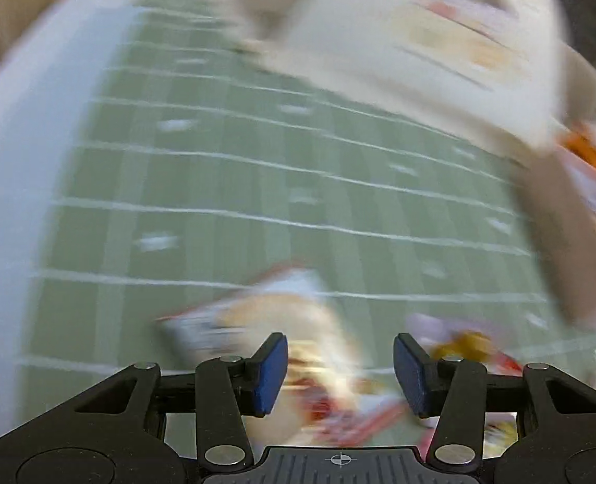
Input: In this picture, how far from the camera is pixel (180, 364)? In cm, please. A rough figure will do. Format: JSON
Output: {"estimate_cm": 18}
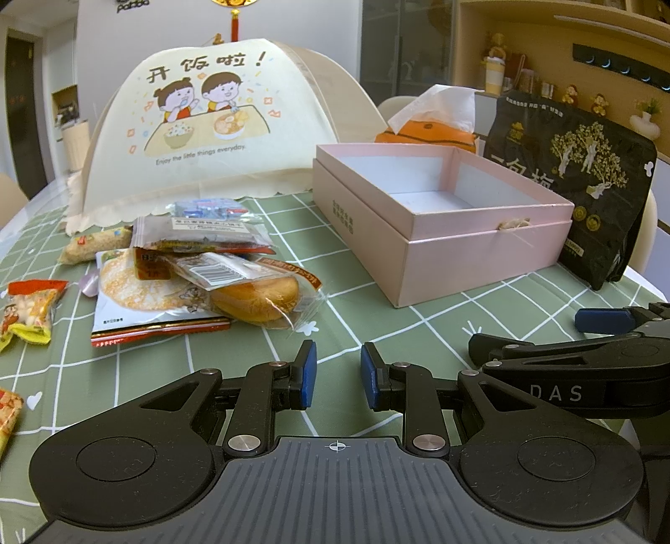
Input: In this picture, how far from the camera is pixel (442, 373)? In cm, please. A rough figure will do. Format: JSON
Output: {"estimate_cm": 16}
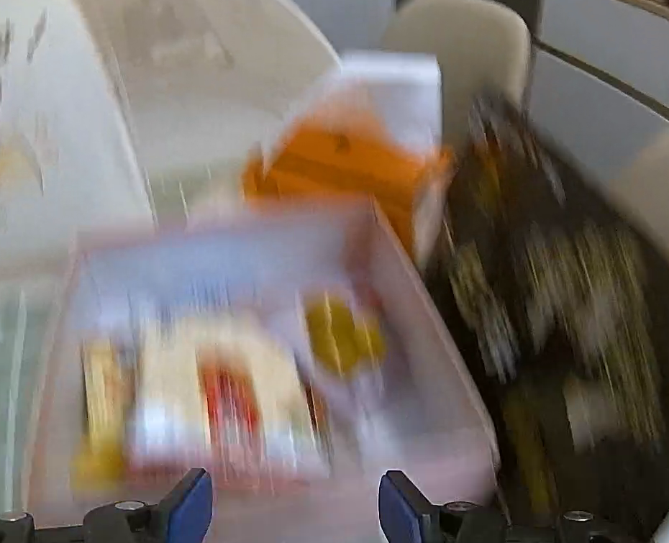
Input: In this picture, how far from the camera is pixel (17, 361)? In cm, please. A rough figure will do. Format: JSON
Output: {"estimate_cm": 32}
